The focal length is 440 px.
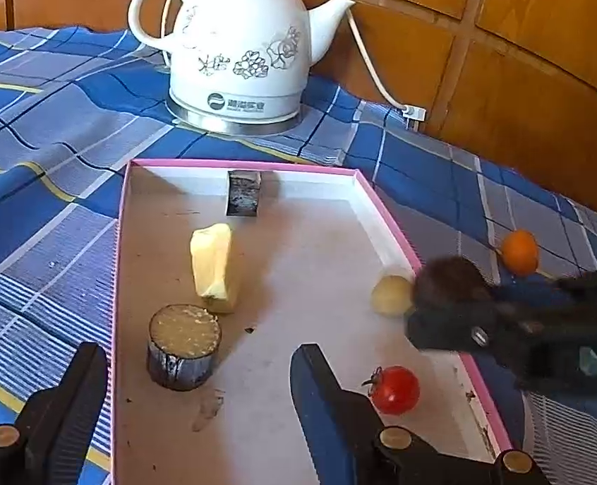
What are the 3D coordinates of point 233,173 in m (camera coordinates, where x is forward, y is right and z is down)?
(0.307, -0.046, -0.050)

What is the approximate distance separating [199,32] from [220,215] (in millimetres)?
194

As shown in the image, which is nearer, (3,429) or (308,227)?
(3,429)

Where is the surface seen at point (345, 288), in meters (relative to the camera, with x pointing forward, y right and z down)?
(0.286, 0.032, 0.030)

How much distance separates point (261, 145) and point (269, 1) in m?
0.14

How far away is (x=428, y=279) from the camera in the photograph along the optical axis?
179mm

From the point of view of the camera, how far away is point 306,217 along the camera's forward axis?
33.6cm

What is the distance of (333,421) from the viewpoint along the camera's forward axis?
8.7cm

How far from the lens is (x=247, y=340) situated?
0.23 metres

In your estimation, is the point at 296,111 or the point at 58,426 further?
the point at 296,111

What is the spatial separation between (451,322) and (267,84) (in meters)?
0.32

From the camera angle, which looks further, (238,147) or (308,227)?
(238,147)

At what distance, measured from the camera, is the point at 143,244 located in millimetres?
268

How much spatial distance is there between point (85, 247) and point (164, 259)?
0.06 meters

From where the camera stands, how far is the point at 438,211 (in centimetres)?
40.5

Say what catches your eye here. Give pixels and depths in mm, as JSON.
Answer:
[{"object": "small pale ball", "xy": [391, 295], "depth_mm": 268}, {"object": "white kettle", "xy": [242, 43], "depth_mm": 371}, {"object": "yellow wedge", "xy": [213, 267], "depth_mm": 231}, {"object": "fruit", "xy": [447, 276], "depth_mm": 177}, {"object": "cherry tomato", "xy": [395, 389], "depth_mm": 209}]

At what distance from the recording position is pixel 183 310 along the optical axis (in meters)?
0.21

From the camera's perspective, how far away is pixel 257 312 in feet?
0.83
